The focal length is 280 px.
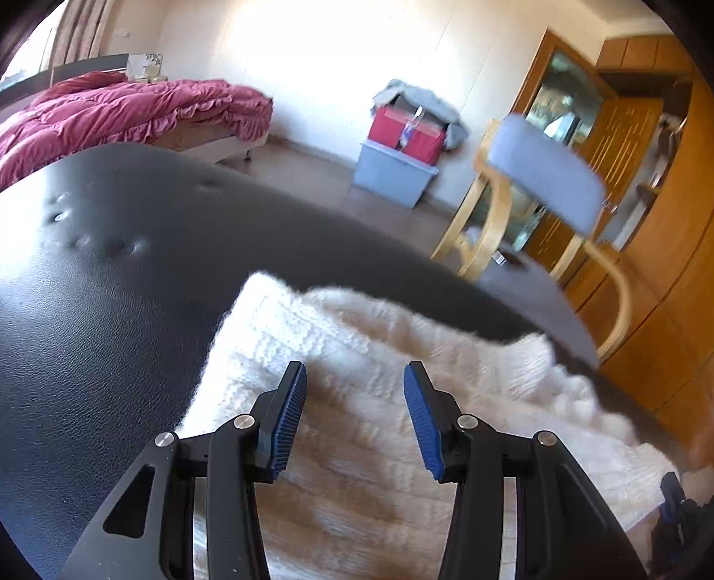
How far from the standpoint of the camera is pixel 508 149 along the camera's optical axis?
653mm

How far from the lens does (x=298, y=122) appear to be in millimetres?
2078

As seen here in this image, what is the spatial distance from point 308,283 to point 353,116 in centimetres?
227.3

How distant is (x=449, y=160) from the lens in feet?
6.74

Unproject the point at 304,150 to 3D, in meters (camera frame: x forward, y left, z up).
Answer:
(2.188, 0.452, 1.223)

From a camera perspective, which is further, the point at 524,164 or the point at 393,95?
the point at 393,95

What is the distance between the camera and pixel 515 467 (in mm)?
61

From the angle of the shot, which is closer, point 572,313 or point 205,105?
point 572,313

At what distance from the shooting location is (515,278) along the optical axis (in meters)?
0.57

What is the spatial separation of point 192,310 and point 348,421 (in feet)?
0.40

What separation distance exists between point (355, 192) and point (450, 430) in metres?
1.89

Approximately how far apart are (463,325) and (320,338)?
15.3cm

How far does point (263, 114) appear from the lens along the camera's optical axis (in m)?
1.37

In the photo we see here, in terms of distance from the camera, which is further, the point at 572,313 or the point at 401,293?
the point at 572,313

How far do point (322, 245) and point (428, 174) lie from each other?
71.36 inches

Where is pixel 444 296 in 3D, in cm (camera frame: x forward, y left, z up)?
(26.1, -8.4, -0.6)

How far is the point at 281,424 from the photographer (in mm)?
76

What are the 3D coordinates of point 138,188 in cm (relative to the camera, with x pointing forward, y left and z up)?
(23.8, 25.9, 12.3)

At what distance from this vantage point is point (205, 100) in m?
0.90

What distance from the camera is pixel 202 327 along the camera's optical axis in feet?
0.51

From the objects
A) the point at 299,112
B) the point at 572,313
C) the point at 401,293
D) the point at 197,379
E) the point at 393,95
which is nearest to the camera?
the point at 197,379

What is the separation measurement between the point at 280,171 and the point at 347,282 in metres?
1.74

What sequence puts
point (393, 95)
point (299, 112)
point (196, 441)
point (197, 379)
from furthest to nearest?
point (299, 112)
point (393, 95)
point (197, 379)
point (196, 441)
